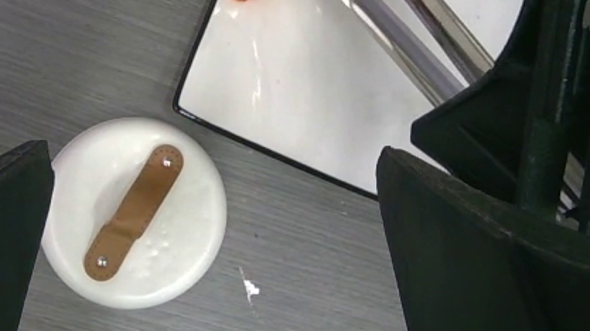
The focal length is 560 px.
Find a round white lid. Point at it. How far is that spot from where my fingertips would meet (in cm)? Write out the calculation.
Where the fingertips would meet: at (212, 155), depth: about 14.9 cm
Round white lid: at (99, 164), depth: about 30.6 cm
Forward = object depth - fingertip depth = 30.6 - 14.9 = 15.7 cm
Right of the fingertips: about -6.5 cm
Down from the fingertips: about 2.3 cm
Total distance = sqrt(forward^2 + right^2 + down^2) = sqrt(15.7^2 + (-6.5)^2 + 2.3^2) = 17.1 cm
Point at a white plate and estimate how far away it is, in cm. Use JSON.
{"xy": [287, 75], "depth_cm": 34.5}
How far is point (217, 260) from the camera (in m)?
0.333
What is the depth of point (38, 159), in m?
0.137
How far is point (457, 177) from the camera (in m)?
0.242
